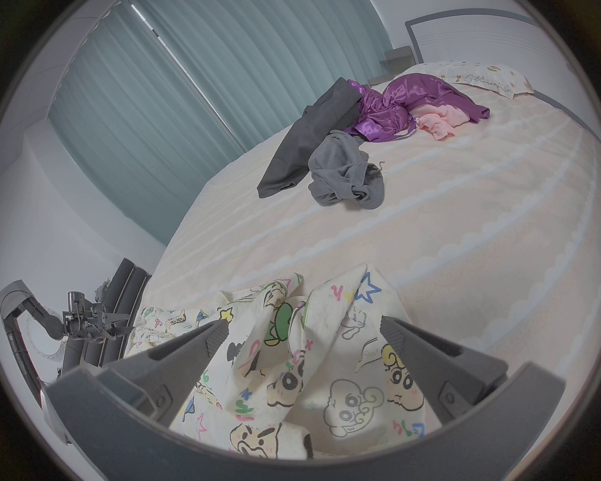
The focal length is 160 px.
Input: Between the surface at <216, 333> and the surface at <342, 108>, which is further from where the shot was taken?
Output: the surface at <342, 108>
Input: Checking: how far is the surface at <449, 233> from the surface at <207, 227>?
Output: 0.547m
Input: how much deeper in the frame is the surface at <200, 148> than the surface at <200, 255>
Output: 0.832m
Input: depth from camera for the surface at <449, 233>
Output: 0.123m
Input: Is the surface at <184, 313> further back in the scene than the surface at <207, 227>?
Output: no
